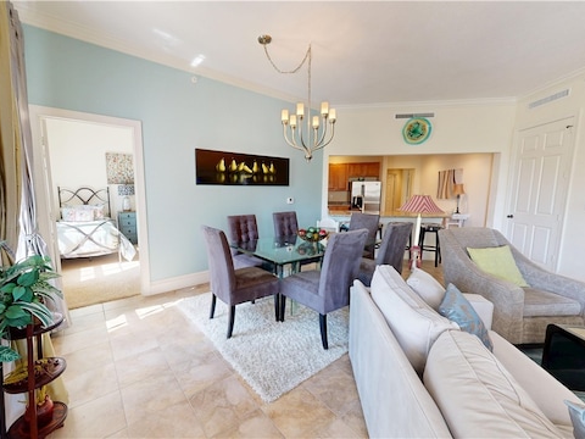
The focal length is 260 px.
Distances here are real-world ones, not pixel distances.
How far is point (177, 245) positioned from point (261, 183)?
1567 mm

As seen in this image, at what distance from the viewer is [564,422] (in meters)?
1.10

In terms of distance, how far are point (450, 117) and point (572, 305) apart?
3560 millimetres

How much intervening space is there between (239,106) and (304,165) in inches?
60.8

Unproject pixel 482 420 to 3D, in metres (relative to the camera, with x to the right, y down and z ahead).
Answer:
(0.46, 0.50, 0.72)

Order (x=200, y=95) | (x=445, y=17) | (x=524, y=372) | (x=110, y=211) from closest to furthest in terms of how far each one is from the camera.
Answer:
(x=524, y=372) → (x=445, y=17) → (x=200, y=95) → (x=110, y=211)

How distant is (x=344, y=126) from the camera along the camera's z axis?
4942 mm

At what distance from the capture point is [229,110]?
352 cm

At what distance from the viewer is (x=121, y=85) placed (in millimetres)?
2567

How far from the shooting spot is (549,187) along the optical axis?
412cm

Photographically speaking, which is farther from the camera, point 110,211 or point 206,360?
point 110,211

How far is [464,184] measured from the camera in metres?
6.43

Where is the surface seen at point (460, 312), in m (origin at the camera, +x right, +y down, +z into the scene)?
(0.78, 0.45, 1.38)

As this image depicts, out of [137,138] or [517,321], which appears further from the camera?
[137,138]

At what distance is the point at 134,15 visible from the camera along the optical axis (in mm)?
2123

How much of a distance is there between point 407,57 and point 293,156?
1.99 m

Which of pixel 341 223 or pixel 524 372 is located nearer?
pixel 524 372

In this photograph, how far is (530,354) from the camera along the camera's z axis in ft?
7.28

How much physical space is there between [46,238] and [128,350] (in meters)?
1.25

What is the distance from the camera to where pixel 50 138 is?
464 centimetres

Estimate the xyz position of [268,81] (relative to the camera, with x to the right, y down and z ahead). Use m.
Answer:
(-0.38, -1.93, 3.66)

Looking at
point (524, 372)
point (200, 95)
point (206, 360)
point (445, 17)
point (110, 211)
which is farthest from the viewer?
point (110, 211)

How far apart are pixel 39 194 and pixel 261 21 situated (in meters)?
2.49
